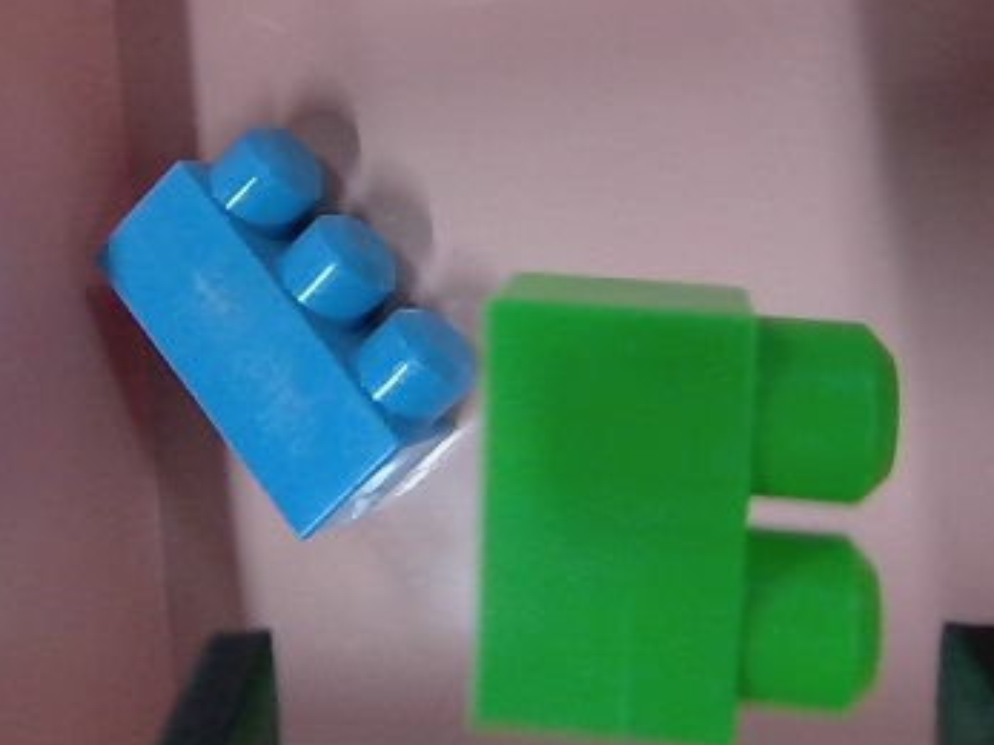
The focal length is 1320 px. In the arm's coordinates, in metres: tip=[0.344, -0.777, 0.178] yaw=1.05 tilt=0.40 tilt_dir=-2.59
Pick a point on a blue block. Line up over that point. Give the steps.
Blue block: at (253, 299)
Where the gripper would land: (606, 685)
Offset right in the image ≈ -0.128 m
Offset up in the image ≈ 0.050 m
Image right, in the arm's axes = (cos(yaw), sin(yaw)) = (cos(1.05), sin(1.05)) = (0.498, 0.867)
Image up, in the arm's axes = (-sin(yaw), cos(yaw)) = (-0.867, 0.498)
Move = offset right × image right + offset up × image up = -0.128 × (0.498, 0.867) + 0.050 × (-0.867, 0.498) = (-0.107, -0.086) m
New position = tip + move = (0.344, -0.777) + (-0.107, -0.086) = (0.237, -0.863) m
Length of the move = √((-0.107)² + (-0.086)²) = 0.137 m
Lined up before moving (within 0.02 m)? 0.137 ≥ 0.02, so no
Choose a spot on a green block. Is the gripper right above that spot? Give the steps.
Green block: at (648, 405)
Where the gripper would land: (606, 685)
Offset right in the image ≈ 0.008 m
Offset up in the image ≈ 0.033 m
Image right, in the arm's axes = (cos(yaw), sin(yaw)) = (cos(1.05), sin(1.05)) = (0.498, 0.867)
Image up, in the arm's axes = (-sin(yaw), cos(yaw)) = (-0.867, 0.498)
Move = offset right × image right + offset up × image up = 0.008 × (0.498, 0.867) + 0.033 × (-0.867, 0.498) = (-0.025, 0.023) m
New position = tip + move = (0.344, -0.777) + (-0.025, 0.023) = (0.319, -0.754) m
Length of the move = √((-0.025)² + 0.023²) = 0.034 m
Lined up (within 0.02 m)? 0.034 ≥ 0.02, so no
